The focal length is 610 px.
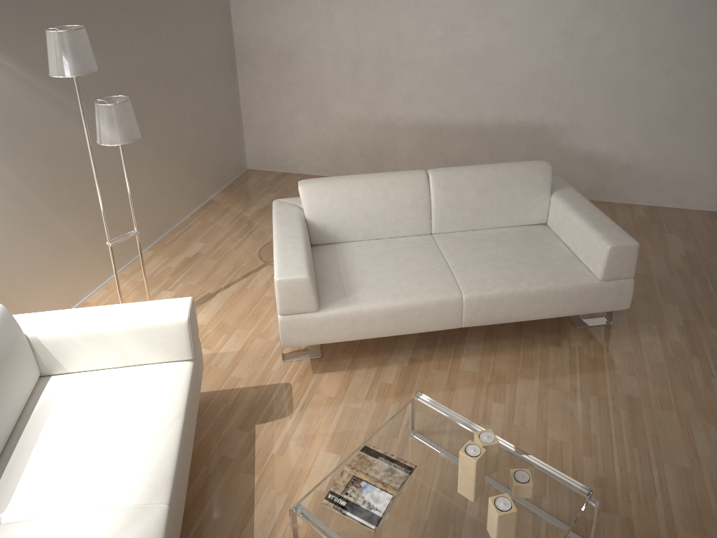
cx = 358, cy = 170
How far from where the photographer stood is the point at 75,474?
201 centimetres

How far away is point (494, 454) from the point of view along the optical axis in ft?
6.94

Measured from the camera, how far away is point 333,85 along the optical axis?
16.6 ft

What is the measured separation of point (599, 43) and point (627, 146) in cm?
80

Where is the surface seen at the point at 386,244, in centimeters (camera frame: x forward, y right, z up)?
(338, 15, -41)

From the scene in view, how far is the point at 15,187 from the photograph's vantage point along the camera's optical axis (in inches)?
123

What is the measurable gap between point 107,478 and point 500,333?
203 centimetres

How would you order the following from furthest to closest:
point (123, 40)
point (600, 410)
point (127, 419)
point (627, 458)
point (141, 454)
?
point (123, 40) → point (600, 410) → point (627, 458) → point (127, 419) → point (141, 454)

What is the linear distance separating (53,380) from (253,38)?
3303 mm

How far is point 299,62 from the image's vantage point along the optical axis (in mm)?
5063

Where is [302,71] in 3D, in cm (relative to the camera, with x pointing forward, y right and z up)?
(508, -46, 83)

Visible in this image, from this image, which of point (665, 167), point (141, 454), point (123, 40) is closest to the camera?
point (141, 454)

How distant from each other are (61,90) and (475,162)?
3.03m

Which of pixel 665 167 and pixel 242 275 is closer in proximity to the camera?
pixel 242 275

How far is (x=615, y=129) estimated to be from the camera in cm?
452

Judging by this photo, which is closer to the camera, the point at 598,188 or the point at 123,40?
the point at 123,40

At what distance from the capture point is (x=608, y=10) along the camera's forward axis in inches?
167

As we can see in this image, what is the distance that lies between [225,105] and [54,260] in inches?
81.4

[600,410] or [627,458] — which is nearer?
[627,458]

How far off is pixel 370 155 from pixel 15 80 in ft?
9.23

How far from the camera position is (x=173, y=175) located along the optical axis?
447 cm

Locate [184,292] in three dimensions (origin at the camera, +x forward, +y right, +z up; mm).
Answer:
(3726, -1057, -739)

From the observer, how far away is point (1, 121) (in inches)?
119
